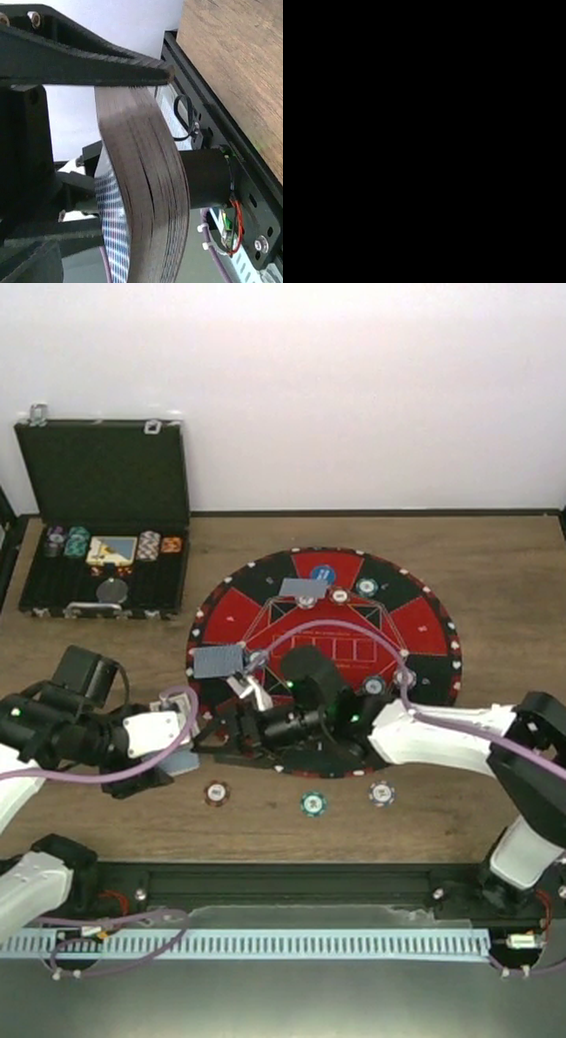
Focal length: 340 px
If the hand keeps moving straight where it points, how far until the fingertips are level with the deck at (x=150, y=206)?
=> about 0.6 centimetres
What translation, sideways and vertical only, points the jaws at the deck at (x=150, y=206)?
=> left: 1.0 centimetres; up: 1.3 centimetres
